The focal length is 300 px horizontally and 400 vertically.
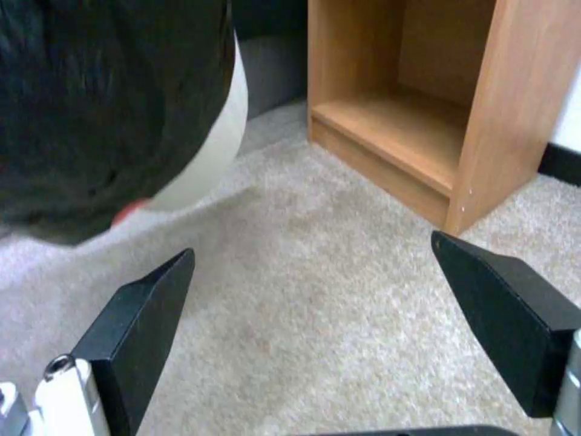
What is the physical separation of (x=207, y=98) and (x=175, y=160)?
3.9 centimetres

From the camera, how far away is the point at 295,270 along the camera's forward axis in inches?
17.57

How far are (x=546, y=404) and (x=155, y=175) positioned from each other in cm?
20.9

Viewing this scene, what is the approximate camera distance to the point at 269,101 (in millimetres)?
886

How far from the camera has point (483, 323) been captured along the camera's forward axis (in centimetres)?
9.7

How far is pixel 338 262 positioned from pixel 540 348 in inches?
15.10

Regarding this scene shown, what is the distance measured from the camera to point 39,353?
36.0 centimetres

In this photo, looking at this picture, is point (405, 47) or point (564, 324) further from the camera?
point (405, 47)

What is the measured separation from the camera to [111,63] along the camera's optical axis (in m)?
0.150

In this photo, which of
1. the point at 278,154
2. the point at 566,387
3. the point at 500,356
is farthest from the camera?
the point at 278,154

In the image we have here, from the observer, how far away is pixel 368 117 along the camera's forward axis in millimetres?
666

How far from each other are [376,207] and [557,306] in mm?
485

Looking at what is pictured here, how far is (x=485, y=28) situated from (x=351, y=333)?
0.598m

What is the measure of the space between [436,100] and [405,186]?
0.965 ft

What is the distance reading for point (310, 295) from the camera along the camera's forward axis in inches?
16.25

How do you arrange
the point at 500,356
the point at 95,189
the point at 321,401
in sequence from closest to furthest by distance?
the point at 500,356, the point at 95,189, the point at 321,401

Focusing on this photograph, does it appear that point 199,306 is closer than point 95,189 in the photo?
No

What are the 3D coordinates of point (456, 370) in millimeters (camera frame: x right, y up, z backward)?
(188, -133, -333)

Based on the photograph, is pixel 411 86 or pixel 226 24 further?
pixel 411 86

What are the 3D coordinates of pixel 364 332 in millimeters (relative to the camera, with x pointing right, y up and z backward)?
(93, -110, -372)

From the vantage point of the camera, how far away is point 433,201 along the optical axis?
503 millimetres

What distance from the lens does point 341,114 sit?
2.257 feet

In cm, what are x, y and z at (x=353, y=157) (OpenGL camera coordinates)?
(13.7, 9.3, -64.7)
